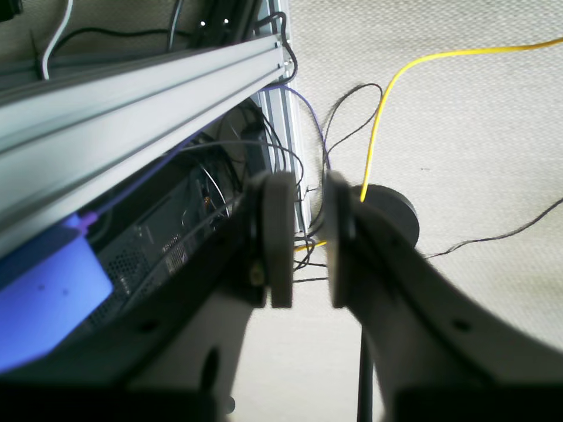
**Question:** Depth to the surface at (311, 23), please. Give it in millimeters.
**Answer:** 549 millimeters

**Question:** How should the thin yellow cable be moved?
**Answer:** Lift it gently and free it from the other wires without tugging.

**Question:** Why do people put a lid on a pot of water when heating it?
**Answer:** A lid keeps the heat in, so the water boils sooner.

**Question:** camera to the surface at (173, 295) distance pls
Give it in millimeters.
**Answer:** 71 millimeters

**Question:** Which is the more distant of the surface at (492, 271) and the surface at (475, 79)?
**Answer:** the surface at (492, 271)

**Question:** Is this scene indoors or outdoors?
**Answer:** Indoors

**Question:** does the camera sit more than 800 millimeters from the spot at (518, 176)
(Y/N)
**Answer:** N

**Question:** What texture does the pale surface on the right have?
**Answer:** A fine, woven-looking grain

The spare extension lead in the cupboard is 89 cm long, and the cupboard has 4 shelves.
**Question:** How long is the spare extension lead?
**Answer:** The spare extension lead is 89 cm long.

